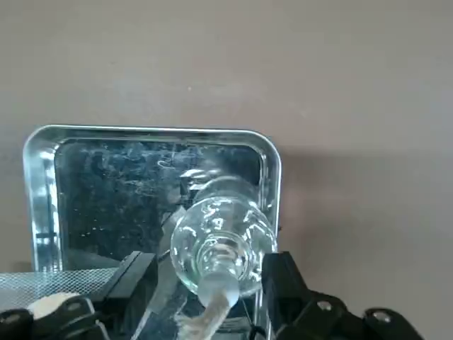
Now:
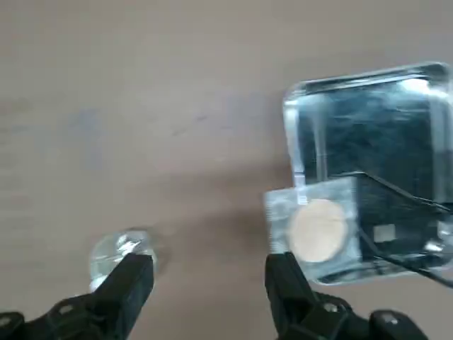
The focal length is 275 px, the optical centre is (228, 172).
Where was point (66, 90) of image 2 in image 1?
out of view
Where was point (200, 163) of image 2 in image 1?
out of view
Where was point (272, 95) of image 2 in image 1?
[30, 133]
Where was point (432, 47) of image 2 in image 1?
[271, 106]
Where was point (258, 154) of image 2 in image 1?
[8, 211]
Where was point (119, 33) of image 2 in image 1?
out of view
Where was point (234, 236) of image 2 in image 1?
out of view
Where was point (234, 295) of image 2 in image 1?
out of view
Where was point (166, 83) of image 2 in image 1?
out of view
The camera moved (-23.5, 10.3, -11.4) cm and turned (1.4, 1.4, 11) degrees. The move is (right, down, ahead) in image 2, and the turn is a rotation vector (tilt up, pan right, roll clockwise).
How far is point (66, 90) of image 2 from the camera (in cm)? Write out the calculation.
In image 1: out of view, so can't triangulate
Depth ≈ 34.4 cm
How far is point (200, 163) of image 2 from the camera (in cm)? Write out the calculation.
In image 1: out of view, so can't triangulate
Depth ≈ 35.6 cm
